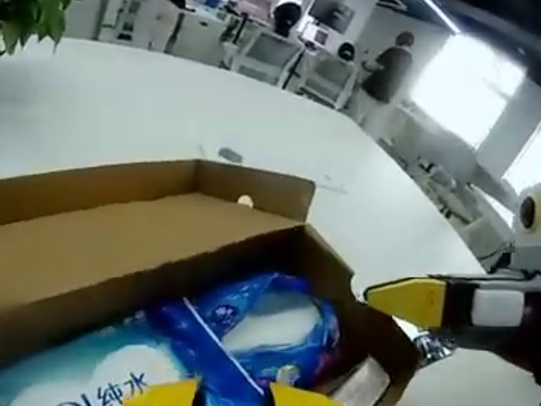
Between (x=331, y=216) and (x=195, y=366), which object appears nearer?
(x=195, y=366)

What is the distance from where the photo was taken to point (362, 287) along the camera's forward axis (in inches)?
15.85

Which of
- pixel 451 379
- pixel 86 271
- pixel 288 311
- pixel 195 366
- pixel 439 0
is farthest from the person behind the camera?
pixel 439 0

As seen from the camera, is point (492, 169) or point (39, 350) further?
point (492, 169)

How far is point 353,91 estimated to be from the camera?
10.966 feet

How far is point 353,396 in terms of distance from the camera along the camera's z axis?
186 millimetres

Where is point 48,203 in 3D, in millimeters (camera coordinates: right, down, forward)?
(-195, -5, 237)

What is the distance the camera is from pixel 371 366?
0.700 ft

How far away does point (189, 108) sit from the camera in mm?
606

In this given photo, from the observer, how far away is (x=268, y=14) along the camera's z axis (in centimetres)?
279.0

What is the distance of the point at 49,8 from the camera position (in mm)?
308

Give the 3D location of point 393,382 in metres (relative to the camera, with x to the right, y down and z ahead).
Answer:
(0.098, 0.133, 0.207)

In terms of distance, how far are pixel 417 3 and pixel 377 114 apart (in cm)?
261.9

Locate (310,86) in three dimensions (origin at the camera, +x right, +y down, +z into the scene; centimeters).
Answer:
(43.0, -121.1, 319.8)

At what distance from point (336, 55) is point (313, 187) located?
312.9 centimetres

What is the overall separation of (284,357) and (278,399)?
120 mm

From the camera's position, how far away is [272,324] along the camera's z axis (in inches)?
8.62

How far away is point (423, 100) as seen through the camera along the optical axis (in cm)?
452.1

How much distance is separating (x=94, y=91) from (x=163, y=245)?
0.459 m

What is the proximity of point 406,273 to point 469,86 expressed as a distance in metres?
4.799

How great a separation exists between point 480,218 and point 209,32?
2676 millimetres

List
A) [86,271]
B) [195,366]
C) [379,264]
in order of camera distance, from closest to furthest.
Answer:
[86,271] < [195,366] < [379,264]
